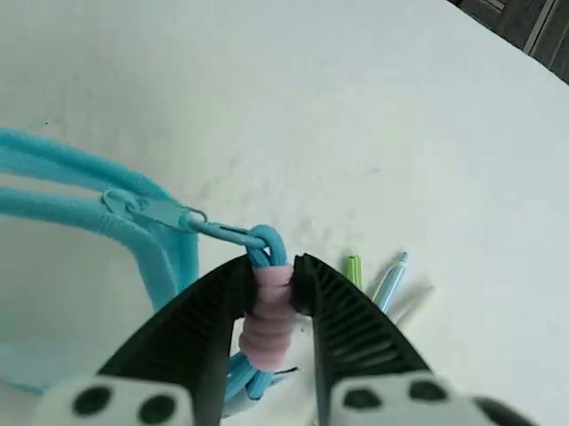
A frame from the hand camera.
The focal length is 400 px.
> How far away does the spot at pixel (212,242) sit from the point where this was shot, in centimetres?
30.4 cm.
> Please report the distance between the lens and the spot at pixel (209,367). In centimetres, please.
8.8 cm.
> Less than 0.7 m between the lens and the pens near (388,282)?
Yes.
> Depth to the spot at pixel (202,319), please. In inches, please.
4.1 in.
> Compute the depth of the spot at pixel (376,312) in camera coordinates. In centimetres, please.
10.6 cm.
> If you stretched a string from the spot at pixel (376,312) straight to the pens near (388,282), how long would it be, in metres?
0.227 m.
